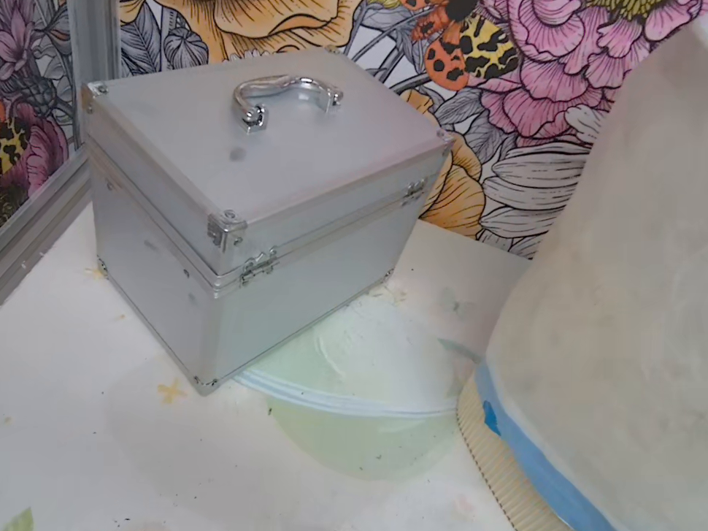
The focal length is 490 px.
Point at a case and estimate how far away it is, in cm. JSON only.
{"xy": [266, 167], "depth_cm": 32.4}
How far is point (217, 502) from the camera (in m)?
0.348
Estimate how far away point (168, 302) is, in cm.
36.7
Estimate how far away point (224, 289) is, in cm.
31.3
